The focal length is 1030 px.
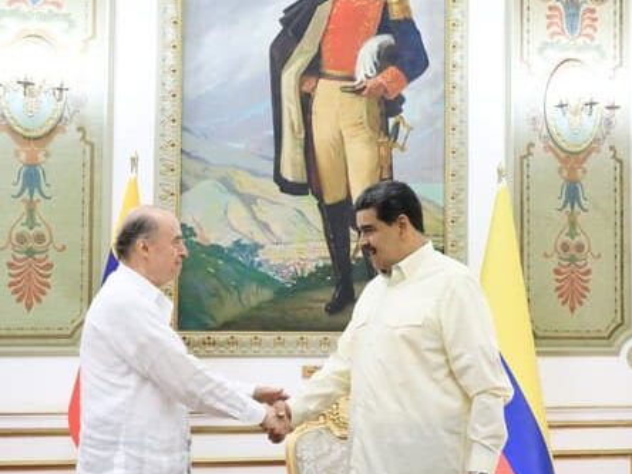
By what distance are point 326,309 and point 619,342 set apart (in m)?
1.33

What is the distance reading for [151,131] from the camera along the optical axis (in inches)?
169

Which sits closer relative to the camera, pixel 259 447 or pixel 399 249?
pixel 399 249

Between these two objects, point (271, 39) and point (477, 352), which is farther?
point (271, 39)

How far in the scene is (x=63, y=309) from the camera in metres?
4.21

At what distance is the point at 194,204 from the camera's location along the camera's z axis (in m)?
4.30

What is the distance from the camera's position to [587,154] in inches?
181

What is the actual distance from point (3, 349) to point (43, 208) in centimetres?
59

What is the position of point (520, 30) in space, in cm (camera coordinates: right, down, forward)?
(90, -91, 457)

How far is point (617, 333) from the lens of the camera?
181 inches

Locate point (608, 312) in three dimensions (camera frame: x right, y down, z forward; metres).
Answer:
(1.30, 0.33, 4.59)

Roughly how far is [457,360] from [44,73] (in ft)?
7.79

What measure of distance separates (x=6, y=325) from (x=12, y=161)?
668 mm

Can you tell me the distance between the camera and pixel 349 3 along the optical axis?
14.6 ft

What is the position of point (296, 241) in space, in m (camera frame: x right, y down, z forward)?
(-0.08, 0.02, 4.36)

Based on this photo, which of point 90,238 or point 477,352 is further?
point 90,238

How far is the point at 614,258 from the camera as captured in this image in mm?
4609

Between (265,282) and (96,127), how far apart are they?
95 cm

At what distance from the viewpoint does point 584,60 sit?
15.2 ft

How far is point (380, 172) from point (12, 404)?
70.9 inches

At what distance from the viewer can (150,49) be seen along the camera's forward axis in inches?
169
